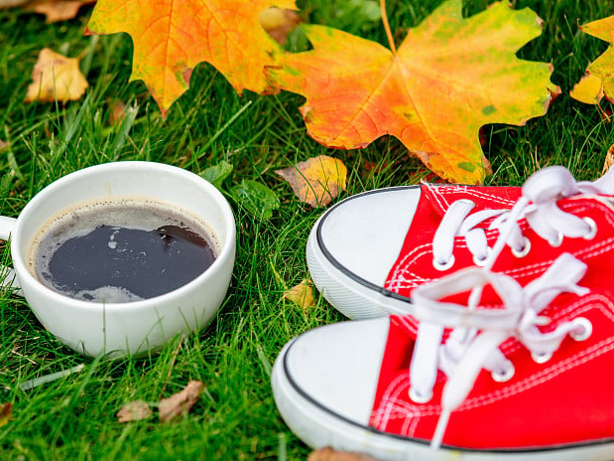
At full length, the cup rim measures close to 10.2 cm.
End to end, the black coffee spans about 8.6 cm.
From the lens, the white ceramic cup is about 54.0 cm away.
